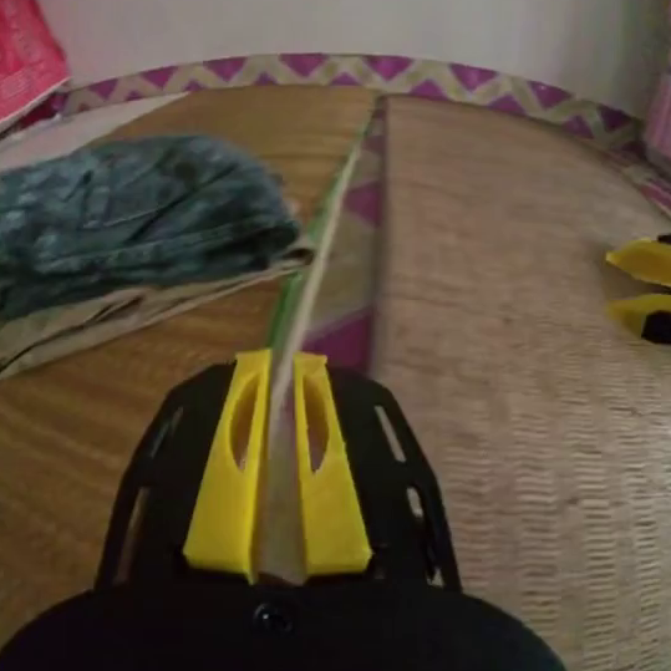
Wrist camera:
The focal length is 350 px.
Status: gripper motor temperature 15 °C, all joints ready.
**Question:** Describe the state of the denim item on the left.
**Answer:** The denim item is folded.

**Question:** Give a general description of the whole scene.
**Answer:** A black gripper with yellow fingers points across a surface covered by a smooth brown area on the left and a woven tan mat on the right. Folded denim lies on the left, and a second set of yellow tips pokes in from the right edge. A plain pale wall rises behind a purple and beige zigzag pattern at the back.

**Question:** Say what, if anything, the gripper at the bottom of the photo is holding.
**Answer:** The gripper isn't holding anything that can be seen between its yellow fingers.

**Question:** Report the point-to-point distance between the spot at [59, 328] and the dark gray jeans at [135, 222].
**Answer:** 0.168 m

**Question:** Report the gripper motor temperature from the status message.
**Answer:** The gripper motor temperature is 15 °C.

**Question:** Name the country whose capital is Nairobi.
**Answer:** Kenya

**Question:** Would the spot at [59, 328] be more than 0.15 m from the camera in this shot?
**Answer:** yes

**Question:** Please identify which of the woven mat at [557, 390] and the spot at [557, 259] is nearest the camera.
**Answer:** the woven mat at [557, 390]

